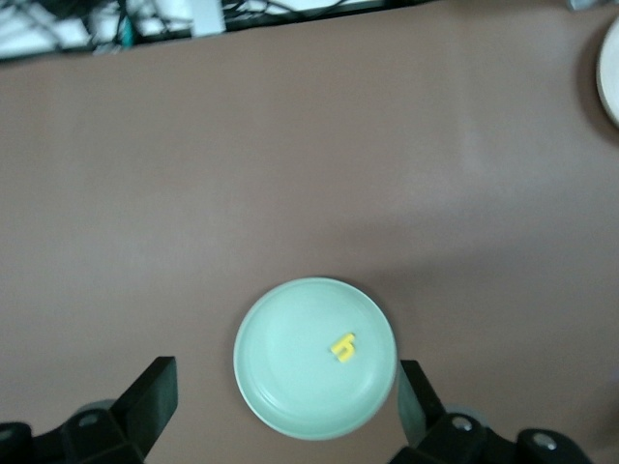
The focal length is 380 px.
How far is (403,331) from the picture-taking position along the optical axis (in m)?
0.496

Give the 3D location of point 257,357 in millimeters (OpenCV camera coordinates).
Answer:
(-69, 153, 474)

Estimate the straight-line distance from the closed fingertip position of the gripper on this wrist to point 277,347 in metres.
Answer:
0.327

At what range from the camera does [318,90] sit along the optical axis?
1.606ft

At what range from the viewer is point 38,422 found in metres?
0.462

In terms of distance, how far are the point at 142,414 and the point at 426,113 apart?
486mm

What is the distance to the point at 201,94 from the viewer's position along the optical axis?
47.9 cm

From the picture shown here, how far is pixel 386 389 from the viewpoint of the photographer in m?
0.466

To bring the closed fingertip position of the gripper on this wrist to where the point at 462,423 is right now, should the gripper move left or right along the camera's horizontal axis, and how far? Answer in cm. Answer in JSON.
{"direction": "right", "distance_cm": 5.2}

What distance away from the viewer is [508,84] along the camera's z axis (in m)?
0.508

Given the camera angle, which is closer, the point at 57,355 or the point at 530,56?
the point at 57,355

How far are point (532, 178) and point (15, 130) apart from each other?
2.210ft

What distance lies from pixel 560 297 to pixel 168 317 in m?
0.526

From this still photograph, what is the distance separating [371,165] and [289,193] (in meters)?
0.114

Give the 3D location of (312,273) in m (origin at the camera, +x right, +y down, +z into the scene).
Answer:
(0.000, 0.048, 0.488)

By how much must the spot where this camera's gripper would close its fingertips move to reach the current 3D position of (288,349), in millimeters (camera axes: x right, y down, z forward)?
(-20, 83, 316)

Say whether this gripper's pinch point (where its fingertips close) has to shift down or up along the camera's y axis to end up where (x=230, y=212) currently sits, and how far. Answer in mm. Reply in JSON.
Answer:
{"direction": "up", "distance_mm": 93}

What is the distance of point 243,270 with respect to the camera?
481mm

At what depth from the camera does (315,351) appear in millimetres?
483

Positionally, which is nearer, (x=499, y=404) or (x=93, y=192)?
(x=93, y=192)

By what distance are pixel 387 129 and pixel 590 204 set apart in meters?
0.304

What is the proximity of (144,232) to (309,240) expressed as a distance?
0.209 metres

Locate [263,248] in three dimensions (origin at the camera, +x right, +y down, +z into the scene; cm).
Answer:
(-6.3, 1.6, 48.4)

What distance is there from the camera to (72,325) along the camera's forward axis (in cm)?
46.6

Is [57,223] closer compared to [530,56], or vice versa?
[57,223]
